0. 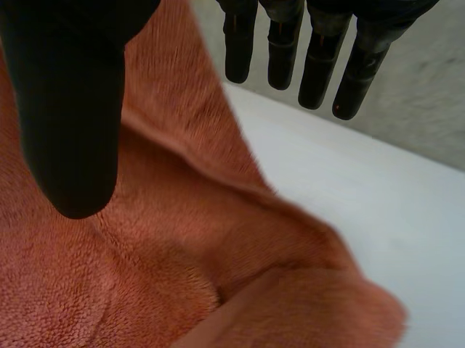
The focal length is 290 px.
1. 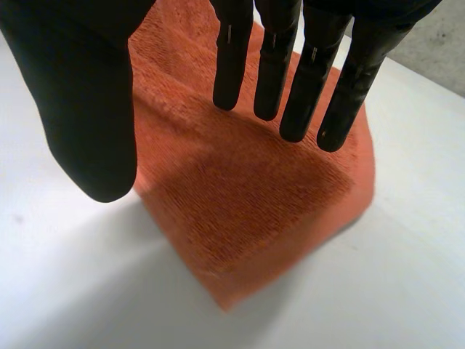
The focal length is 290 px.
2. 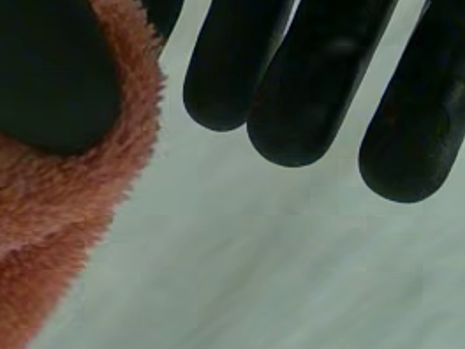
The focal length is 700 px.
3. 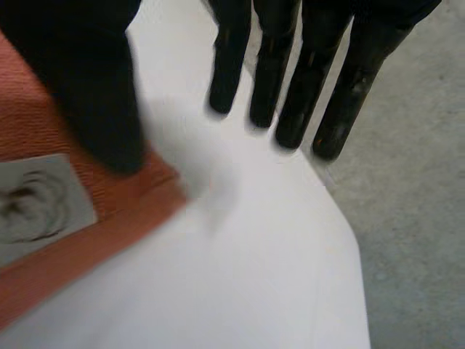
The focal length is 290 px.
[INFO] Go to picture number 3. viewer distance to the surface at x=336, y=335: 283 mm
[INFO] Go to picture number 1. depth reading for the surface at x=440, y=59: 572 mm
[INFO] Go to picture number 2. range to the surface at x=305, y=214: 652 mm
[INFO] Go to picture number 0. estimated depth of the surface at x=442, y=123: 504 mm
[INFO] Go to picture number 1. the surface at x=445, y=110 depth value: 496 mm
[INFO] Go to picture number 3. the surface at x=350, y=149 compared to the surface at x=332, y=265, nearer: the surface at x=332, y=265
